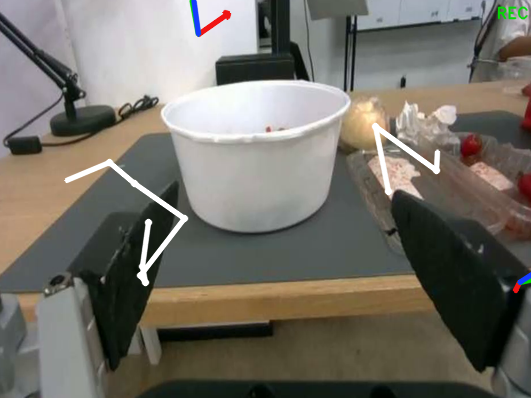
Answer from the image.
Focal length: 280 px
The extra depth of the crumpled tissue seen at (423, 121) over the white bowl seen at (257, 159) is 20 cm.
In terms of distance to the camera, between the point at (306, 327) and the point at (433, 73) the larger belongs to the point at (433, 73).
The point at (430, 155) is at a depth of 39 cm.
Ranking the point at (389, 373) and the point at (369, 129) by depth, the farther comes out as the point at (389, 373).
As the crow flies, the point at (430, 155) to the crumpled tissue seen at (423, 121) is 9 cm.
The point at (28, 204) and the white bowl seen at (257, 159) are 36 cm apart.
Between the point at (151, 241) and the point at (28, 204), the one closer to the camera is the point at (151, 241).
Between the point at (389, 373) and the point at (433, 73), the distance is 280 cm.
